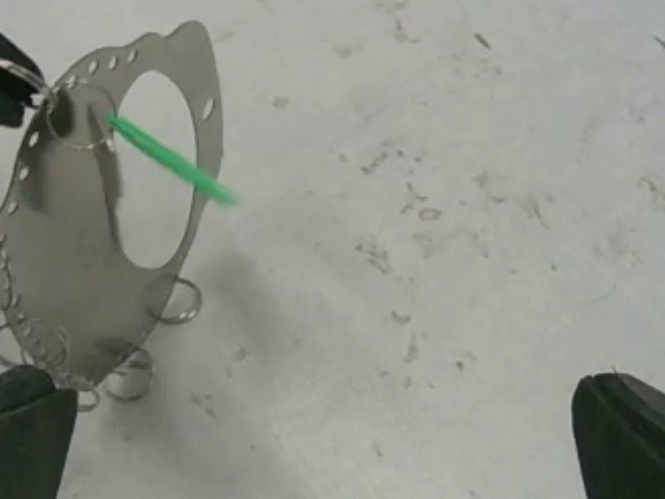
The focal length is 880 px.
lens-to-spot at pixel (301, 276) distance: 39.0 centimetres.
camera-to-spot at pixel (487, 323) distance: 37.1 centimetres.
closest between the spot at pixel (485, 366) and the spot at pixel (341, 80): The spot at pixel (485, 366).
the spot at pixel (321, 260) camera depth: 39.3 centimetres.
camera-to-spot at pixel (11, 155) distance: 44.0 centimetres.
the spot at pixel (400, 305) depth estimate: 37.8 centimetres.
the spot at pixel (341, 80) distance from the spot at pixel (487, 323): 15.5 centimetres.
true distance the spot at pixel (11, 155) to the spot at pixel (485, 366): 25.5 centimetres.
